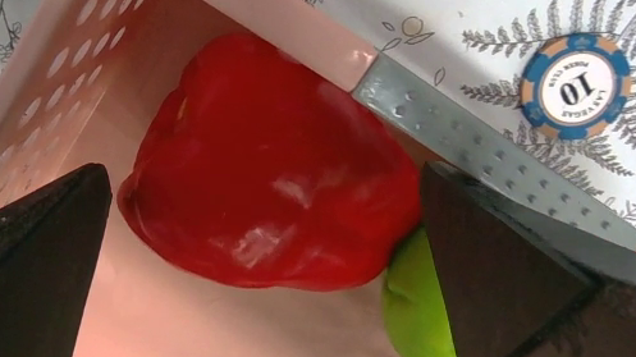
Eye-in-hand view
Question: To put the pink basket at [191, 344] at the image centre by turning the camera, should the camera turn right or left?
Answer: left

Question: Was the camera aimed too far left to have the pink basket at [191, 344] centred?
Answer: no

